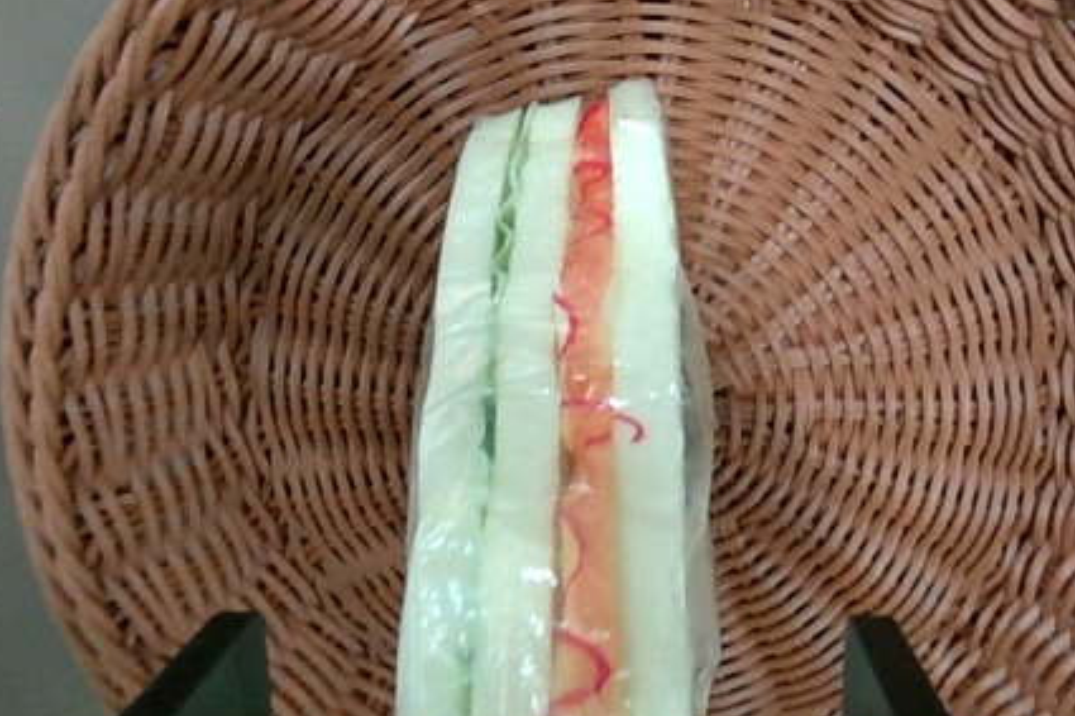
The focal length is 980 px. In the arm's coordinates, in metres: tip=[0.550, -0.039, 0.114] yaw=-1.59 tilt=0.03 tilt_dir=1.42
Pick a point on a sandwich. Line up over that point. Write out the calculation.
Sandwich: pixel (560, 484)
Spot straight below the gripper: (563, 631)
Error right in the picture ≈ -0.001 m
Error up in the picture ≈ 0.021 m
Picture right, in the arm's axes = (cos(yaw), sin(yaw)) = (cos(-1.59), sin(-1.59)) = (-0.019, -1.000)
Picture up, in the arm's axes = (-sin(yaw), cos(yaw)) = (1.000, -0.019)
Move = error right × picture right + error up × picture up = -0.001 × (-0.019, -1.000) + 0.021 × (1.000, -0.019) = (0.021, 0.001) m
Goal = tip + move = (0.550, -0.039) + (0.021, 0.001) = (0.571, -0.038) m
Length of the move = √(0.021² + 0.001²) = 0.021 m
Lined up to begin with (within 0.02 m)? 0.021 ≥ 0.02, so no
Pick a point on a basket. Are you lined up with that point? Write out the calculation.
Basket: pixel (1010, 307)
Spot straight below the gripper: (563, 631)
Error right in the picture ≈ 0.105 m
Error up in the picture ≈ 0.038 m
Picture right, in the arm's axes = (cos(yaw), sin(yaw)) = (cos(-1.59), sin(-1.59)) = (-0.019, -1.000)
Picture up, in the arm's axes = (-sin(yaw), cos(yaw)) = (1.000, -0.019)
Move = error right × picture right + error up × picture up = 0.105 × (-0.019, -1.000) + 0.038 × (1.000, -0.019) = (0.036, -0.106) m
Goal = tip + move = (0.550, -0.039) + (0.036, -0.106) = (0.586, -0.145) m
Length of the move = √(0.036² + (-0.106)²) = 0.112 m
Lined up (within 0.02 m)? 0.112 ≥ 0.02, so no
